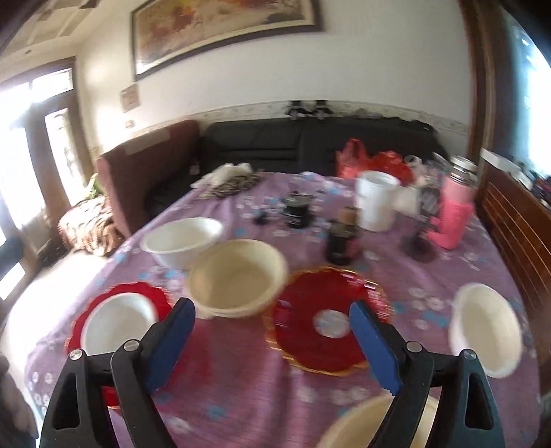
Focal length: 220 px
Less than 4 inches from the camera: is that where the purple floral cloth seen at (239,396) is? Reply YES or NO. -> NO
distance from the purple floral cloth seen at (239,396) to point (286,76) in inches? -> 71 inches
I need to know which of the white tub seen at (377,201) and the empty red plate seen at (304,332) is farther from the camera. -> the white tub
